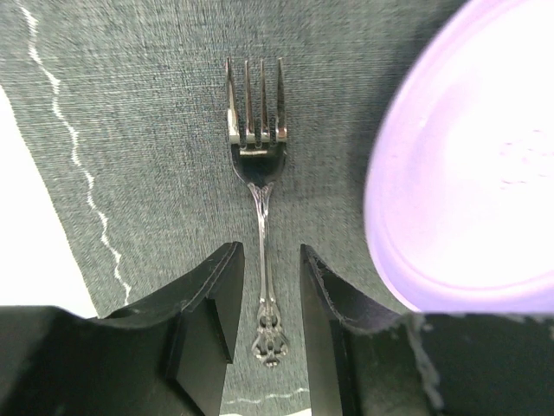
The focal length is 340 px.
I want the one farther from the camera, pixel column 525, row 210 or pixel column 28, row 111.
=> Pixel column 525, row 210.
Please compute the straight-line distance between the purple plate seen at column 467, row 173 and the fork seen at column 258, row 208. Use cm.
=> Roughly 11.0 centimetres.
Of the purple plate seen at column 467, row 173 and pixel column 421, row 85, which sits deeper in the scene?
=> The purple plate seen at column 467, row 173.
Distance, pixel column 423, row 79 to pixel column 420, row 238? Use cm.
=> Roughly 8.8 centimetres.
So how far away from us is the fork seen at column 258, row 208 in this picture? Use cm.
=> Roughly 17.6 centimetres.
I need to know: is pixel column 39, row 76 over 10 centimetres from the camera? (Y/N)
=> Y.
